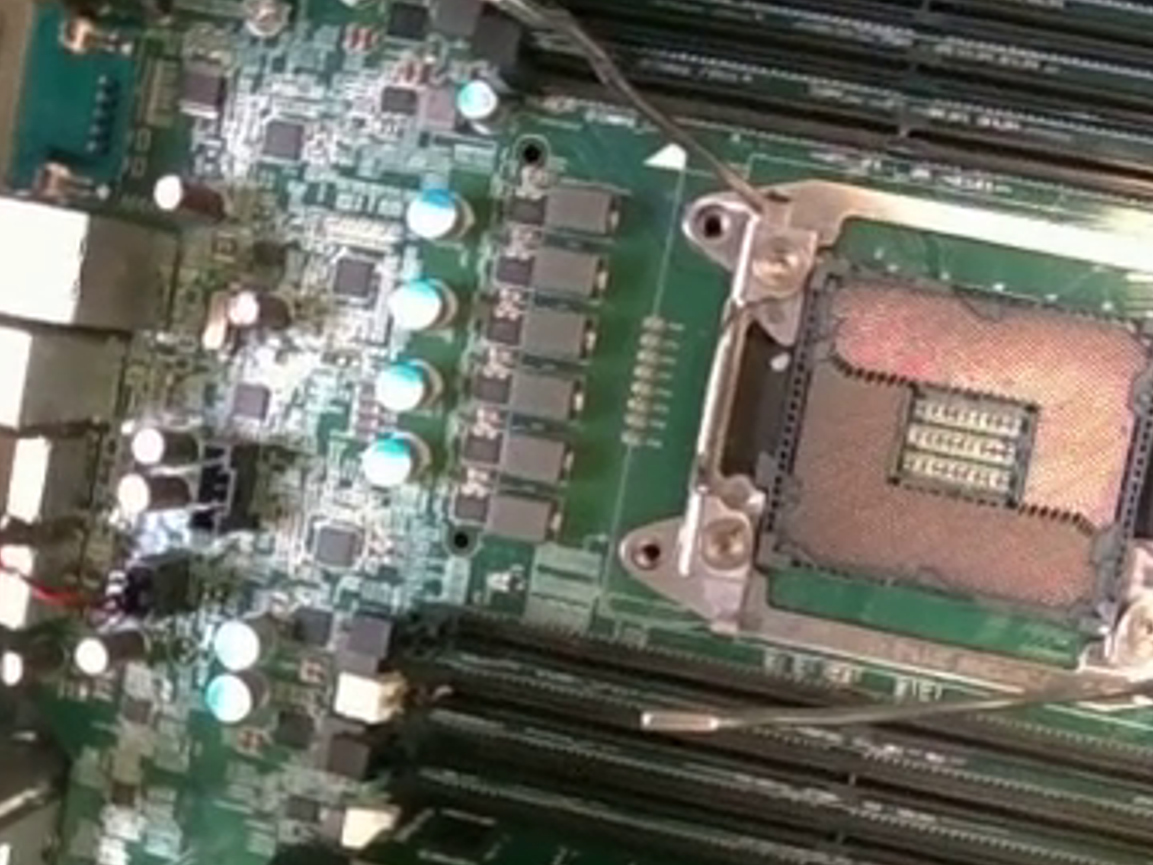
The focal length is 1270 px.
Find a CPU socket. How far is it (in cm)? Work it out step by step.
Location: (946, 440)
Edge pixels: (784, 409), (1143, 478)
Size in the image = √((1143 - 784)² + (478 - 409)²) = 366 px
Real size ≈ 5.9 cm
Distance = focal length × real size / size in the image = 1270 × 5.9 / 366 = 20.5 cm
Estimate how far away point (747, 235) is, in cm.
20.4
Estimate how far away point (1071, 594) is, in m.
0.21
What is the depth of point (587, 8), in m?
0.21
